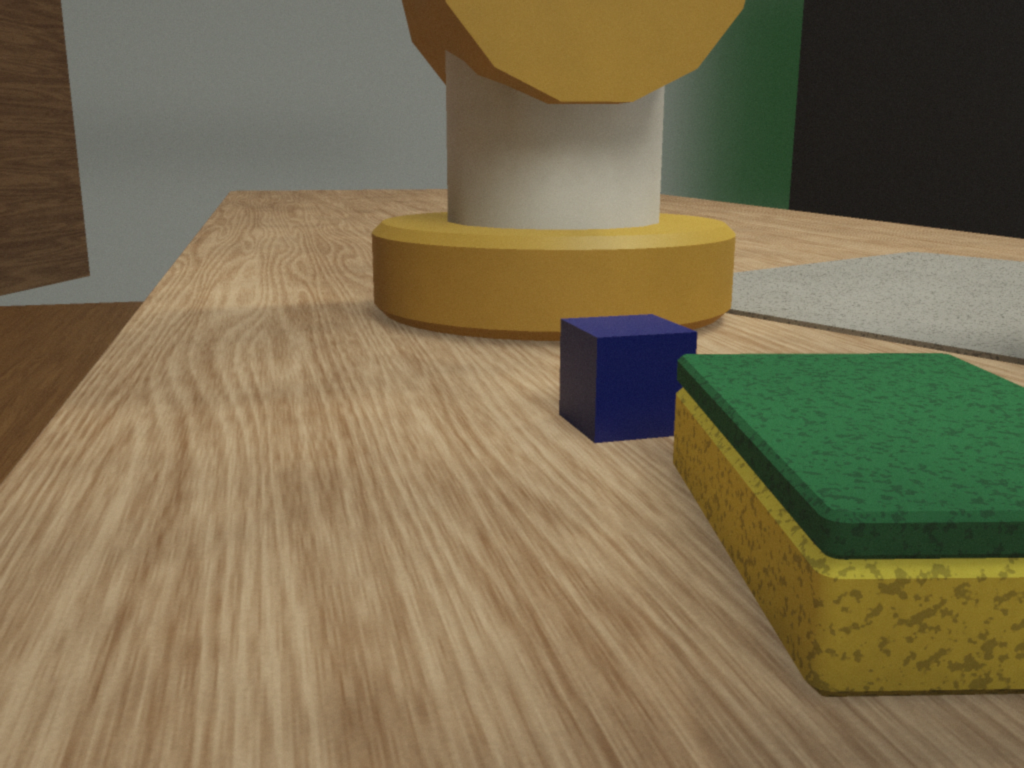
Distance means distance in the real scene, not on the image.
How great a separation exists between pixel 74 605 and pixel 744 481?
0.101m

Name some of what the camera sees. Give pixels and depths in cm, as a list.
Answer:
- block (621, 375): 21.3 cm

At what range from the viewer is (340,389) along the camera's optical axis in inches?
10.33

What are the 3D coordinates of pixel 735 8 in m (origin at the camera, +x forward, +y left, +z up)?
(0.309, -0.073, 0.123)

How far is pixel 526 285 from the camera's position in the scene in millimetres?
310

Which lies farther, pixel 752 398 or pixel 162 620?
pixel 752 398

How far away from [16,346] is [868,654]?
3736mm

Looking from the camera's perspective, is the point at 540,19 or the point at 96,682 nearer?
the point at 96,682

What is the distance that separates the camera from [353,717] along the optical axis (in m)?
0.112

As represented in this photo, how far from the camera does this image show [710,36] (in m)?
0.310

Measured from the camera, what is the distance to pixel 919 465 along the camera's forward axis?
125mm

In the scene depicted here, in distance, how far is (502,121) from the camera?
1.081ft

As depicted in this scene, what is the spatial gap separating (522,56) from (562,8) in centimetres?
1.9

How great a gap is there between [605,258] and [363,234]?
1.451 feet

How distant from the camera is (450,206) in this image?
1.186 ft

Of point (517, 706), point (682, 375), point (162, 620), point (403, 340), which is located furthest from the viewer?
point (403, 340)

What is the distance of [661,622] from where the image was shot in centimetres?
13.4

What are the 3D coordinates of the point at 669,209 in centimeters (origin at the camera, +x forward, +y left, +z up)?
(101.7, -17.0, 18.8)
